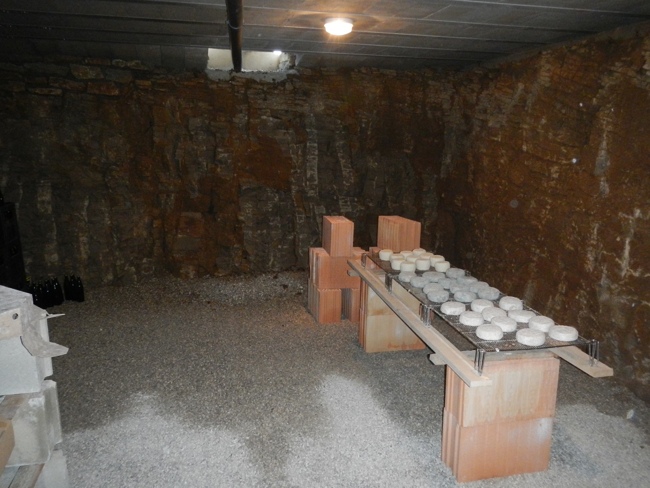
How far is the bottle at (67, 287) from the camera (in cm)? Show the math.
Endpoints: (65, 275), (68, 300)
True span ≈ 26.0 cm
Span in the image = √((68 - 65)² + (300 - 275)²) = 25 px
Focal length ≈ 530 px
Depth = focal length · true span / span in the image = 530 · 26.0 / 25 = 551.2 cm
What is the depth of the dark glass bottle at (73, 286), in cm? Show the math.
Endpoints: (72, 274), (74, 300)
True span ≈ 27.5 cm
Span in the image = √((74 - 72)² + (300 - 274)²) = 26 px
Depth = focal length · true span / span in the image = 530 · 27.5 / 26 = 560.6 cm
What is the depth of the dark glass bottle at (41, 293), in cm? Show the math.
Endpoints: (39, 280), (43, 308)
True span ≈ 27.8 cm
Span in the image = √((43 - 39)² + (308 - 280)²) = 28 px
Depth = focal length · true span / span in the image = 530 · 27.8 / 28 = 526.2 cm
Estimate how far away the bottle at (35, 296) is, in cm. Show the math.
Endpoints: (33, 282), (41, 307)
True span ≈ 25.2 cm
Span in the image = √((41 - 33)² + (307 - 282)²) = 26 px
Depth = focal length · true span / span in the image = 530 · 25.2 / 26 = 513.7 cm
